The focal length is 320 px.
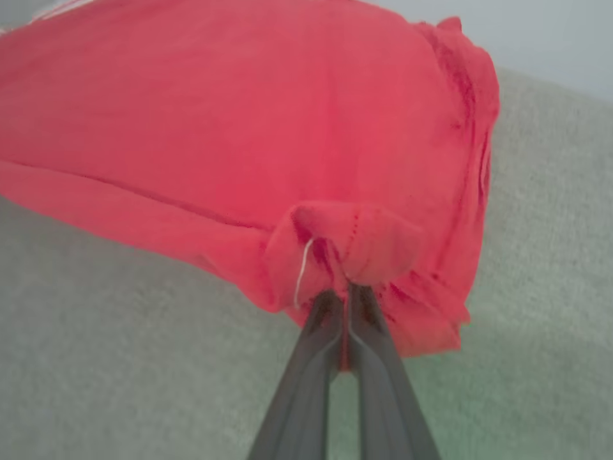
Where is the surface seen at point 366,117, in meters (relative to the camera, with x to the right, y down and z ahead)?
(0.036, -0.066, 0.183)

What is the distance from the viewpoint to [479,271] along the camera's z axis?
15.4 cm

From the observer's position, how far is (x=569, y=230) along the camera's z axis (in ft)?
0.515

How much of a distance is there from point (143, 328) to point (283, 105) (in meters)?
0.154

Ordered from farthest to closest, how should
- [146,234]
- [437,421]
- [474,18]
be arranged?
[474,18]
[146,234]
[437,421]

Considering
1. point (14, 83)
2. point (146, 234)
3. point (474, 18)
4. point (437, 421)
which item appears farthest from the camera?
point (474, 18)

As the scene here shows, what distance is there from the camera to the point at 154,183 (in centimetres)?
19.1

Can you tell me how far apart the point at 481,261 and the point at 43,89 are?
317 millimetres

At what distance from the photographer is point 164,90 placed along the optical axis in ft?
0.739

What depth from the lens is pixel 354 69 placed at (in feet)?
0.664

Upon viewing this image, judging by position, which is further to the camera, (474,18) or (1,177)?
(474,18)

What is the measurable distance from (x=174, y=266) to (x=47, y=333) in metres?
0.078

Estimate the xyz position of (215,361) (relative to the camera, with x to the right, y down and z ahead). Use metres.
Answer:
(-0.044, 0.065, 0.158)

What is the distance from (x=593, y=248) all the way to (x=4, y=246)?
0.350 m

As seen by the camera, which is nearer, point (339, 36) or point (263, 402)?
point (263, 402)

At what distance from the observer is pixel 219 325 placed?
164 mm

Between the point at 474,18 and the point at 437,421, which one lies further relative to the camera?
the point at 474,18

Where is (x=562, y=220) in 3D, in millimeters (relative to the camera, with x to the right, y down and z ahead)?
(143, -5, 160)

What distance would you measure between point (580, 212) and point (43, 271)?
1.030 ft

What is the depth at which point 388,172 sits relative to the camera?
16.1 centimetres

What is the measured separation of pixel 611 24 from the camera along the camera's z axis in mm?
285

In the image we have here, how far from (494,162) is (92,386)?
253mm

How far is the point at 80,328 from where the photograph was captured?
0.584 feet
